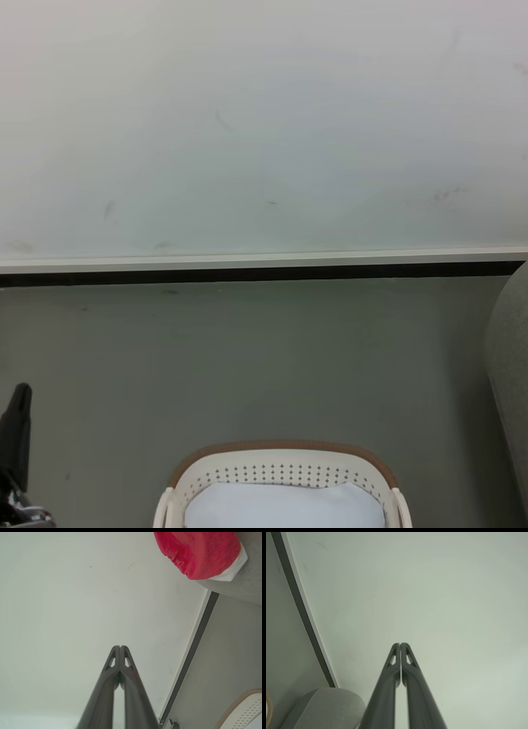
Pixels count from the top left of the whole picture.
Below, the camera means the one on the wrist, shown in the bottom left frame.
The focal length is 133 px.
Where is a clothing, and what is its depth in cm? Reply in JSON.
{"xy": [198, 554], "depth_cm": 18.5}
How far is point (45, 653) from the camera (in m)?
0.712
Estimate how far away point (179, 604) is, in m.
0.624
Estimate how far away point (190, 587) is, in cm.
59.4
